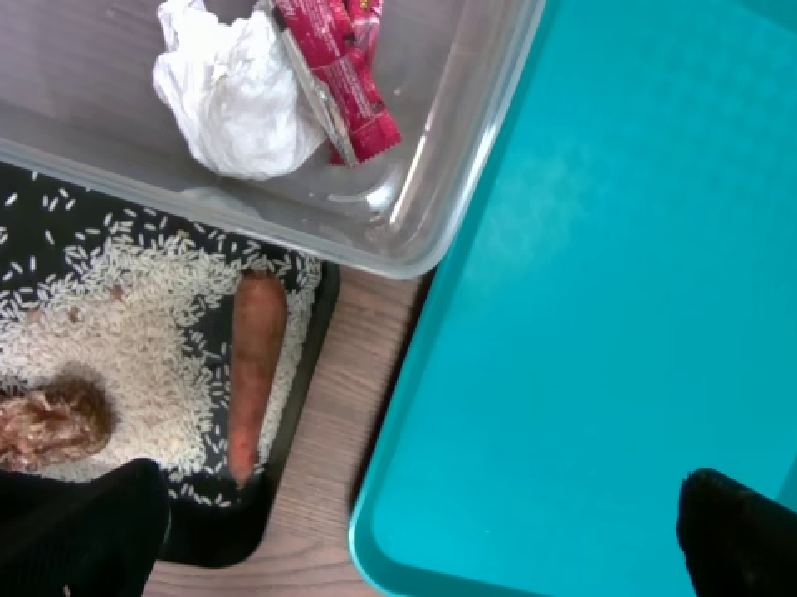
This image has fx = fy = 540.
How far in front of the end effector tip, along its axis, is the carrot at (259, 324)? Around 17 centimetres forward.
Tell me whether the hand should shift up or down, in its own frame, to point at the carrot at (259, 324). Move the gripper down.
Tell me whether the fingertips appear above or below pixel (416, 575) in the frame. In the frame, the fingertips are above pixel (416, 575).
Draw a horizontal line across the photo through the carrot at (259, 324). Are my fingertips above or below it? The fingertips appear below the carrot at (259, 324) in the photo.
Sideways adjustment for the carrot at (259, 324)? 8 centimetres to the left, more or less.
